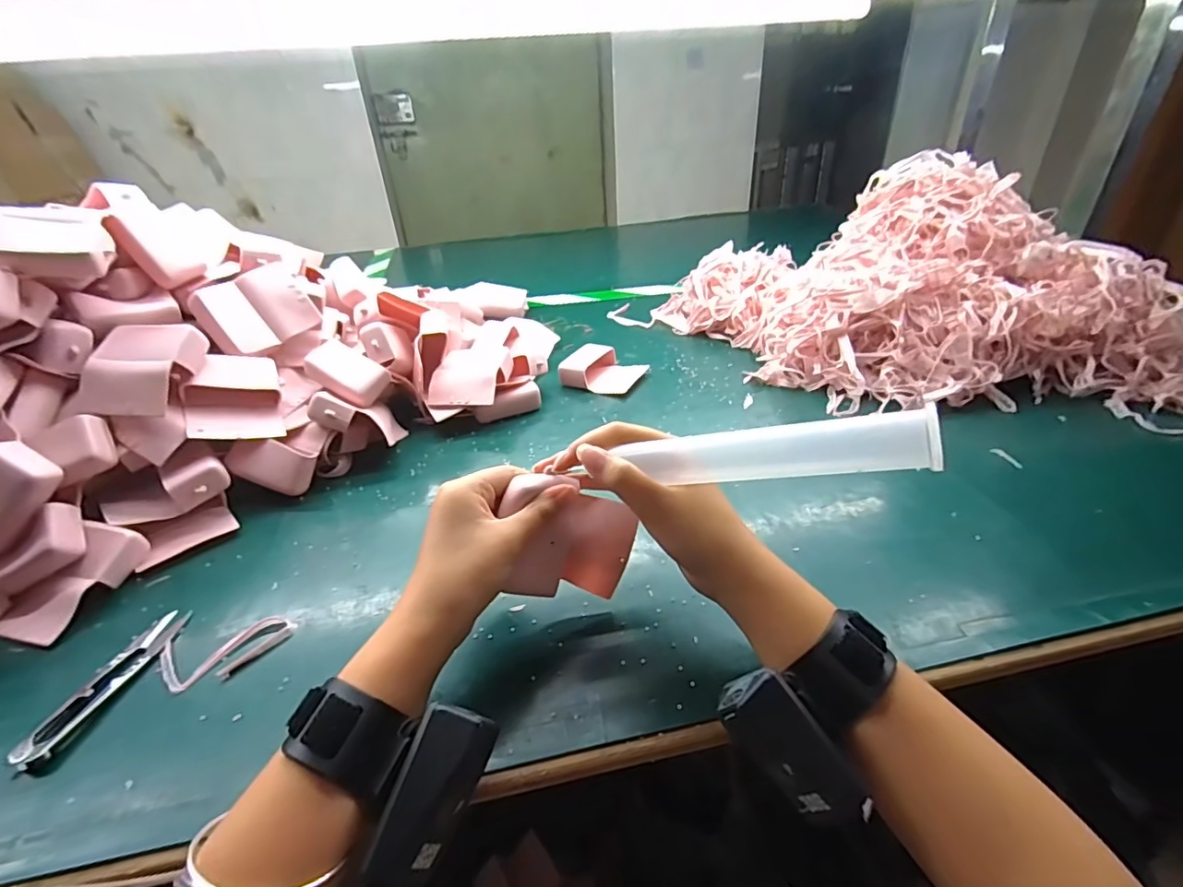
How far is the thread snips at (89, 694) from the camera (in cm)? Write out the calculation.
Edges: (15, 769), (187, 612)
Actual size ≈ 14.3 cm
Size in the image = √((187 - 15)² + (769 - 612)²) = 233 px
Focal length ≈ 540 px
Distance from the camera = focal length · actual size / size in the image = 540 · 14.3 / 233 = 33.1 cm
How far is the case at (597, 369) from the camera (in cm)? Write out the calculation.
Edges: (562, 360), (640, 378)
Actual size ≈ 9.4 cm
Size in the image = √((640 - 562)² + (378 - 360)²) = 80 px
Distance from the camera = focal length · actual size / size in the image = 540 · 9.4 / 80 = 63.5 cm
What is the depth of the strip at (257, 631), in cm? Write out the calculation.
Edges: (159, 669), (296, 627)
Actual size ≈ 9.1 cm
Size in the image = √((296 - 159)² + (669 - 627)²) = 143 px
Distance from the camera = focal length · actual size / size in the image = 540 · 9.1 / 143 = 34.4 cm
